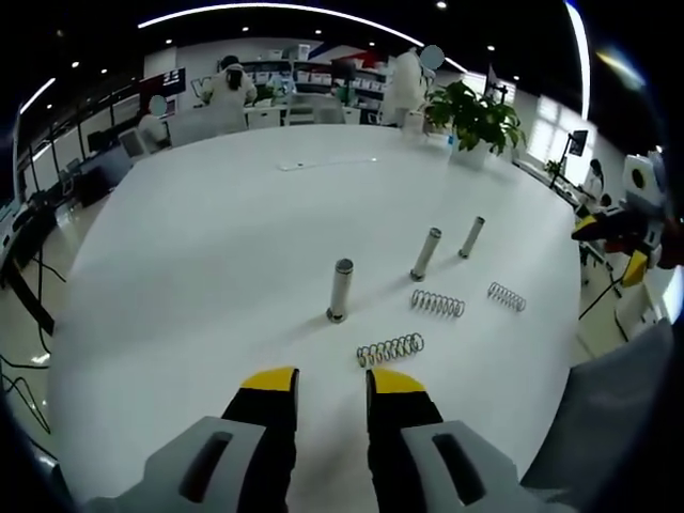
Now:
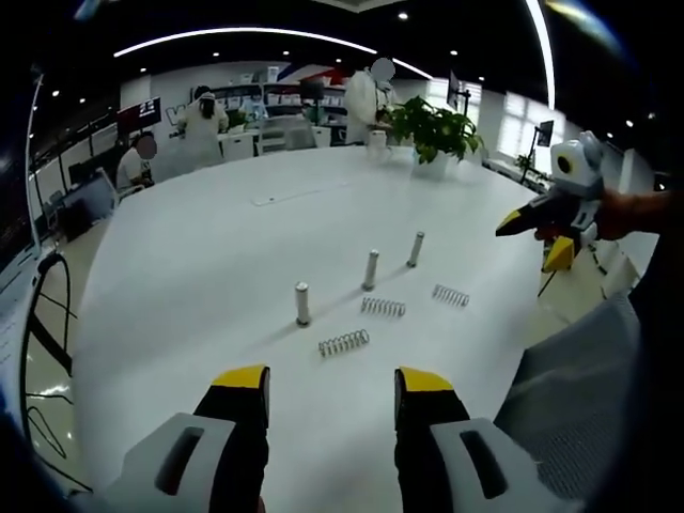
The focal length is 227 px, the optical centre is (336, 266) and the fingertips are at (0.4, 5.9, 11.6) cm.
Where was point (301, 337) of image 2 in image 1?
[334, 334]
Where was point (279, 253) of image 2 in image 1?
[308, 225]
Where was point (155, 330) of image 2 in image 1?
[153, 307]
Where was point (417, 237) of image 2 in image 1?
[476, 223]
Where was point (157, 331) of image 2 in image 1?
[155, 309]
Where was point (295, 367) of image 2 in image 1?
[327, 370]
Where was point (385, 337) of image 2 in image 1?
[439, 342]
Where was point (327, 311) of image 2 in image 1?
[366, 303]
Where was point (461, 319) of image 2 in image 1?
[515, 326]
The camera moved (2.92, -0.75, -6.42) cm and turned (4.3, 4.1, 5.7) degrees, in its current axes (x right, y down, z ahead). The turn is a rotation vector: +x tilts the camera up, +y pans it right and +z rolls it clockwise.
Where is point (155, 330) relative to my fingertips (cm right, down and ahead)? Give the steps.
In image 1: (153, 307)
Lens distortion: too large to triangulate
Estimated depth ~ 21.2 cm
Right of the camera ~ -23.1 cm
Down from the camera ~ 8.2 cm
From the fingertips = (right, down, depth) - fingertips = (-23.1, 8.2, 21.2) - (0.4, 5.9, 11.6) = (-23.5, 2.3, 9.6) cm
Would closing now pinch that exact spot? no
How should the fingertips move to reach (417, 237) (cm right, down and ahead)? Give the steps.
In image 1: (476, 223)
Lens distortion: too large to triangulate
Estimated depth ~ 31.2 cm
Right of the camera ~ 11.7 cm
Down from the camera ~ -4.2 cm
From the fingertips = (right, down, depth) - fingertips = (11.7, -4.2, 31.2) - (0.4, 5.9, 11.6) = (11.3, -10.1, 19.6) cm
Would closing now pinch that exact spot? no
